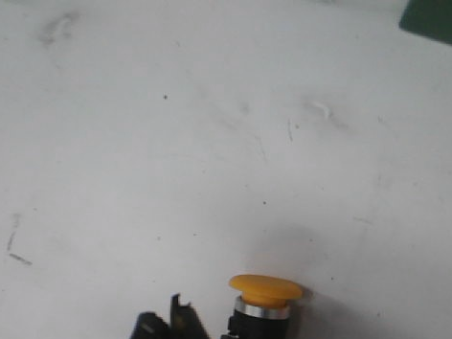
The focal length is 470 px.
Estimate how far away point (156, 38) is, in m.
0.288
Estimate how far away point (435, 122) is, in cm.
25.1
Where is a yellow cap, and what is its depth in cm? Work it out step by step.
Position in the image: (261, 291)
Opposite edges: (232, 286), (299, 297)
Size in the image = sqrt((299 - 232)^2 + (297 - 286)^2) = 68 px
True size ≈ 3.3 cm
Distance from the camera = focal length * true size / size in the image = 470 * 3.3 / 68 = 22.8 cm
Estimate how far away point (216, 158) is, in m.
0.277
